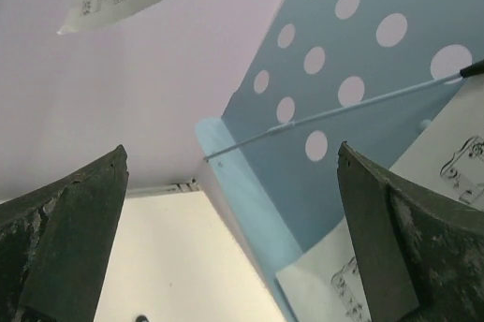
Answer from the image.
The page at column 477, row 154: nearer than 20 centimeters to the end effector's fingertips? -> yes
